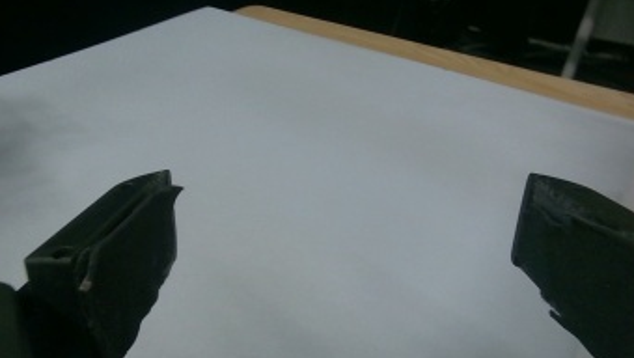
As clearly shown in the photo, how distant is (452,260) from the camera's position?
0.786 ft

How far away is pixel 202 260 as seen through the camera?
0.24 m

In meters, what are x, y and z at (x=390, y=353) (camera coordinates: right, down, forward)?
(0.035, 0.084, 0.198)

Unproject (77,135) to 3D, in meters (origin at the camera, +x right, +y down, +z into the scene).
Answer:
(-0.214, -0.039, 0.351)

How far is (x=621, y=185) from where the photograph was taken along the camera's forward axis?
287 mm

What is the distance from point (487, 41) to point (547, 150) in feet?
6.17

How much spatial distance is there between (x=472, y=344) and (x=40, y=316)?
193 mm

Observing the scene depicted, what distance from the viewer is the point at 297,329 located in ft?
0.68

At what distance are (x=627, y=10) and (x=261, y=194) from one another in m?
1.63

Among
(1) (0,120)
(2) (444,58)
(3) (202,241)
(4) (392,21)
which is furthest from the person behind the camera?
(4) (392,21)

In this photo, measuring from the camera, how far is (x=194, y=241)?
0.26 metres

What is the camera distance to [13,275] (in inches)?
9.26

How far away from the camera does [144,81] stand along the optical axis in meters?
0.43

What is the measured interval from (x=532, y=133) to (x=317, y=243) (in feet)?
0.69

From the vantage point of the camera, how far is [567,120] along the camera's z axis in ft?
1.16

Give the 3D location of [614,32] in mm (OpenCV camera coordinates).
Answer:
(1036, -512, 1430)

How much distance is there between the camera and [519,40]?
1697 mm

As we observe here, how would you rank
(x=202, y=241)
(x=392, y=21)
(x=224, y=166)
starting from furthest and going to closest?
1. (x=392, y=21)
2. (x=224, y=166)
3. (x=202, y=241)

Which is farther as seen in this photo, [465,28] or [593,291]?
[465,28]

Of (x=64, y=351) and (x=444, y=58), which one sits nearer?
(x=64, y=351)

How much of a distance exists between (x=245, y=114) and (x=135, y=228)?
30.9 centimetres

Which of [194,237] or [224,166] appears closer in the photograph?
[194,237]

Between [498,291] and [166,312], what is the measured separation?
0.18m
